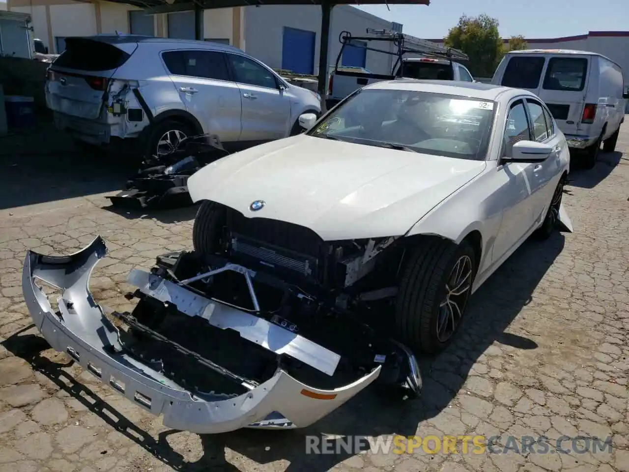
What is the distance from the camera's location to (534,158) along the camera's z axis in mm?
3713

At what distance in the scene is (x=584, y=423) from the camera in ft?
9.71

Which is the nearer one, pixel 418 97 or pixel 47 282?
pixel 47 282

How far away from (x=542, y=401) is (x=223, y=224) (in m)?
2.44

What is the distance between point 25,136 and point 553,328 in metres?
9.52

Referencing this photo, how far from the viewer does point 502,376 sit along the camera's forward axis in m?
3.34

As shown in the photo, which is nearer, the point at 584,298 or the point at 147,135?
the point at 584,298

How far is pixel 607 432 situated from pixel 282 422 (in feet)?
6.28

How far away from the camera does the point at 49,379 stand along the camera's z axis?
2.96 metres

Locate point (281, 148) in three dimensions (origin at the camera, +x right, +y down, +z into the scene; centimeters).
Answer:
(-26, -69, 400)

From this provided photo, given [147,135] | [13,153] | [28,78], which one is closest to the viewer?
[147,135]

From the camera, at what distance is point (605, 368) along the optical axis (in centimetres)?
354

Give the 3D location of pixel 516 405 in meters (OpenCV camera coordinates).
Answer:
(1.23, 1.03, 3.06)

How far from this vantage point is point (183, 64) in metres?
7.21

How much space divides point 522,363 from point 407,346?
0.94m

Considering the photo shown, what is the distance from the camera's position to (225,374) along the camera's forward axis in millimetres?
2521

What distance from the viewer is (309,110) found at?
887 cm

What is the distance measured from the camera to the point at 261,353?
283 cm

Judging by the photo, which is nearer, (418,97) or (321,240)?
(321,240)

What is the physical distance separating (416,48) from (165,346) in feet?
44.7

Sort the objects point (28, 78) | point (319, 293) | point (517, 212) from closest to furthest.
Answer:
1. point (319, 293)
2. point (517, 212)
3. point (28, 78)

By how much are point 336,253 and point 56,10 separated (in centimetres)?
2836

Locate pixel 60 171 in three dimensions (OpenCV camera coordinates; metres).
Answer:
(-3.80, -0.97, 7.54)
